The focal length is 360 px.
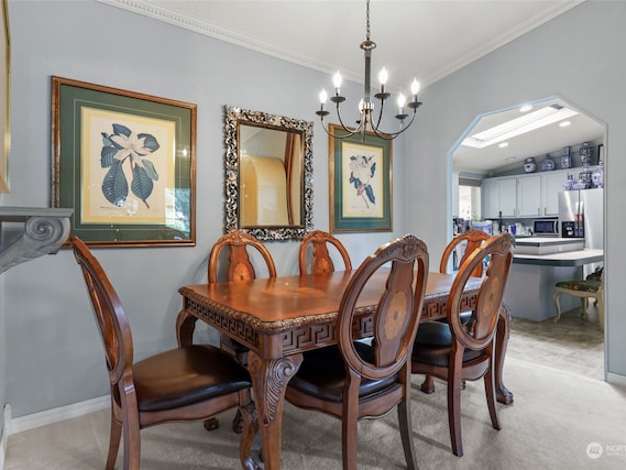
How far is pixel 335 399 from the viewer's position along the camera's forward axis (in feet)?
4.62

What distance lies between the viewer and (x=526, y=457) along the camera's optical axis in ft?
5.55

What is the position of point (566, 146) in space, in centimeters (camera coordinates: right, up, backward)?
(508, 177, -712)

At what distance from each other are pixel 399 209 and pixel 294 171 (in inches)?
55.7

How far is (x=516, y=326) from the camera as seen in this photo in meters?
4.02

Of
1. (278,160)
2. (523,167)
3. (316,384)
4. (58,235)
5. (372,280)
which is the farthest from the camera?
(523,167)

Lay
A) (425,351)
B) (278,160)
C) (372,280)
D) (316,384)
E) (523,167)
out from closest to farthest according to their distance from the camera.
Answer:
(316,384) → (425,351) → (372,280) → (278,160) → (523,167)

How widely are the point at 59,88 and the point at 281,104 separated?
1.52 m

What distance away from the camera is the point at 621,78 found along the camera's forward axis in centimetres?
246

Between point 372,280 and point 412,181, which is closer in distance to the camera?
point 372,280

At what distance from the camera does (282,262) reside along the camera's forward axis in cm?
299

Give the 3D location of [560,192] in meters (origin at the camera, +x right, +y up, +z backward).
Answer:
(4.63, 0.80, -6.64)

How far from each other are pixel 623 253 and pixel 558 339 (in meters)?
1.40

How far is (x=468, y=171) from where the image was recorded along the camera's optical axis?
8.35 meters

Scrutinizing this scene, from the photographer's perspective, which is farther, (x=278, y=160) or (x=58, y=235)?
(x=278, y=160)

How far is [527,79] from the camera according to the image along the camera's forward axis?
9.69 ft

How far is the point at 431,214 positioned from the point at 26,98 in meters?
3.34

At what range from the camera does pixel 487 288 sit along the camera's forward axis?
5.77ft

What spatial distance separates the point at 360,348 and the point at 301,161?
5.87ft

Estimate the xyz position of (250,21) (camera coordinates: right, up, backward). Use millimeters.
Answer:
(-458, 1561, -2613)

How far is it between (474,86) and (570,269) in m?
2.86

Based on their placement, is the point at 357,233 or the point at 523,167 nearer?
the point at 357,233

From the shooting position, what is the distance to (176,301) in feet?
8.14
